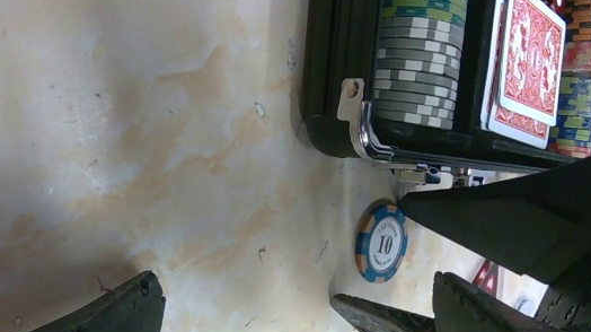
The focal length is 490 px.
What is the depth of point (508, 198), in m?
0.20
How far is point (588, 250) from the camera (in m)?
0.20
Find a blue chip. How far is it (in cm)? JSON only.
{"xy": [382, 237], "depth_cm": 24.0}
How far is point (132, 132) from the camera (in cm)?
14.4
